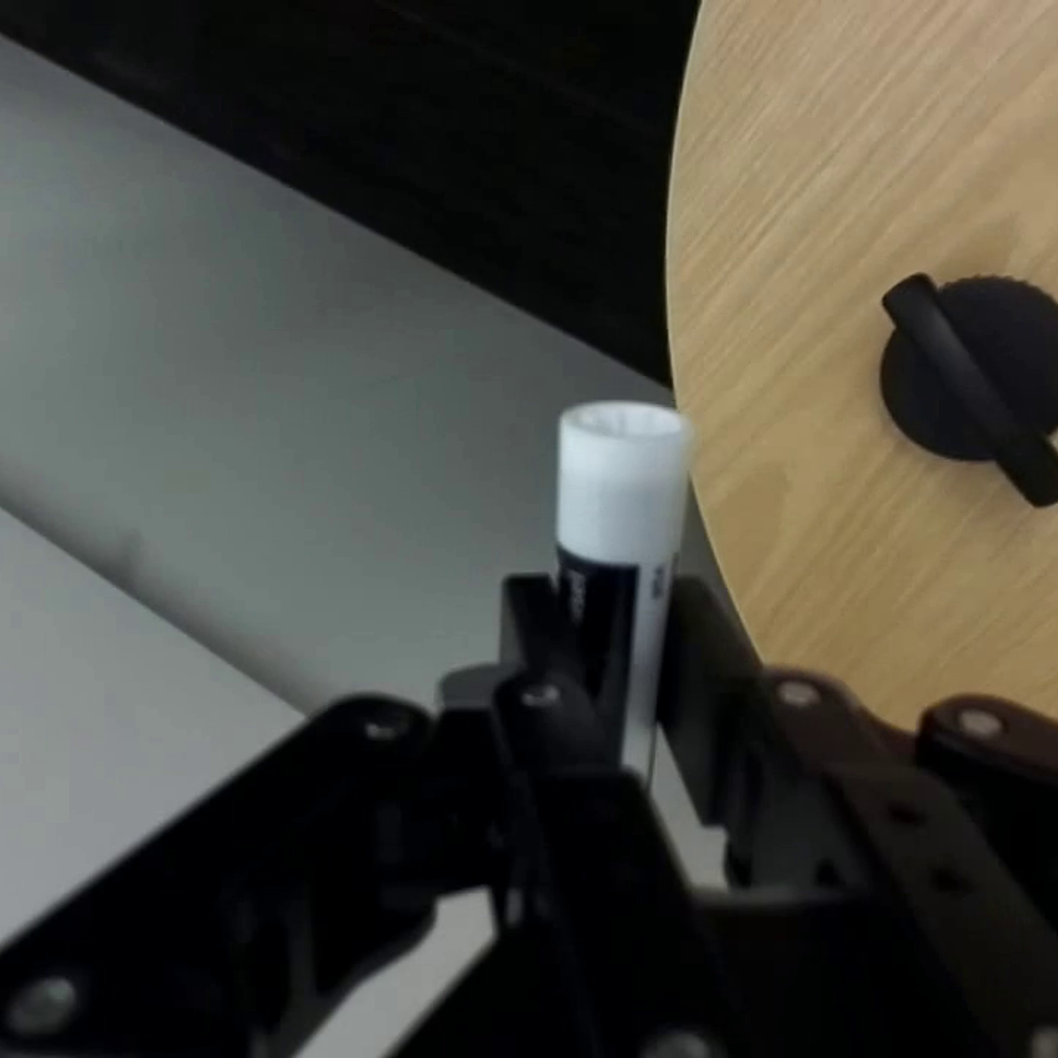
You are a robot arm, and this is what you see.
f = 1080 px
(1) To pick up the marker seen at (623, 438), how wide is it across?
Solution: 1.6 cm
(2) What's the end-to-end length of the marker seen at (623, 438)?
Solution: 4.5 cm
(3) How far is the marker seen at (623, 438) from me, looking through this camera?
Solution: 14.4 cm
